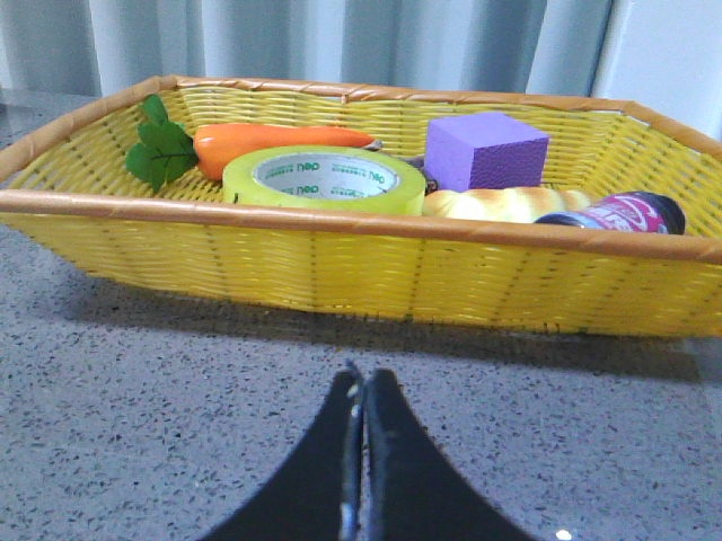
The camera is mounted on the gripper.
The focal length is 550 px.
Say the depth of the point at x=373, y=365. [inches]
about 9.9 in
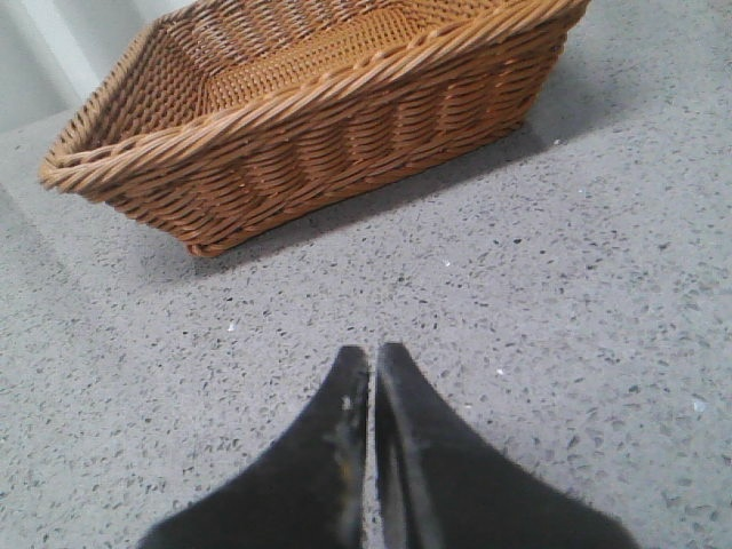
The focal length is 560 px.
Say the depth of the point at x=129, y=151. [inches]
about 8.1 in
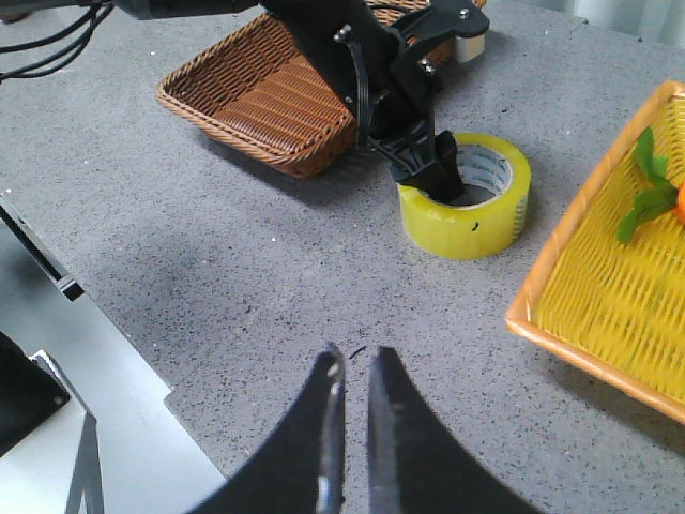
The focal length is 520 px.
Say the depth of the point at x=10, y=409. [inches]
about 19.6 in
